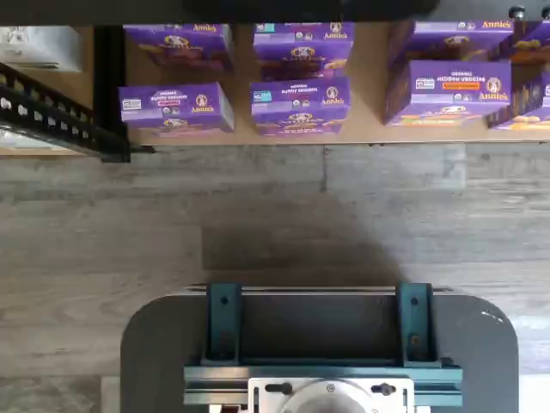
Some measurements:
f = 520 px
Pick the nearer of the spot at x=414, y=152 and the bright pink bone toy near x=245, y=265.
Not in the image.

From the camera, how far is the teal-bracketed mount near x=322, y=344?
Roughly 68 cm.

